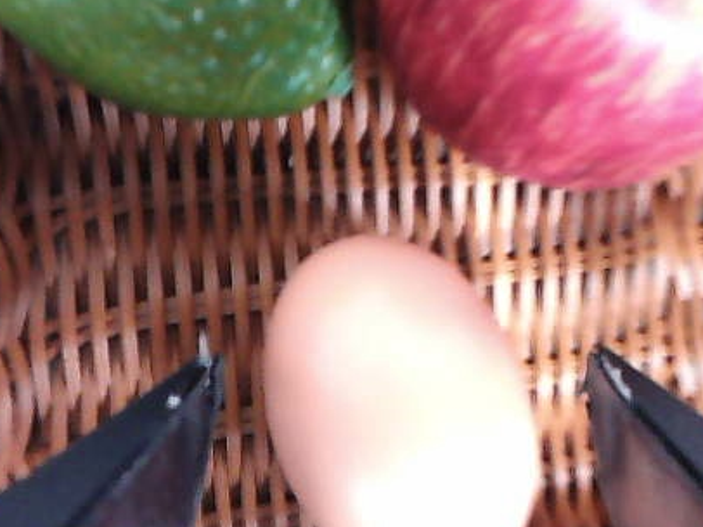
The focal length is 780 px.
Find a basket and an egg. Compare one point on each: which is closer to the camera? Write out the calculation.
Basket: pixel (45, 240), depth ≈ 14.4 cm
Egg: pixel (402, 429), depth ≈ 11.9 cm
Depths: 11.9 < 14.4
Closer: egg
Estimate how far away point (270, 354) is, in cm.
12.8
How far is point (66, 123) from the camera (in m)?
0.147
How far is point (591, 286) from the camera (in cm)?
16.7
